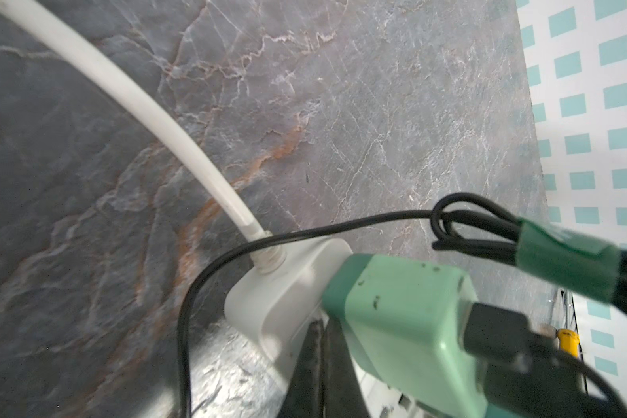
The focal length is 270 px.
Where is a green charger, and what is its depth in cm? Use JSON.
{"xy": [400, 303], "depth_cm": 7.6}
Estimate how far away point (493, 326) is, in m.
0.067
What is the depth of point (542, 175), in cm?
42.2
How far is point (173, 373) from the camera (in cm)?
9.4
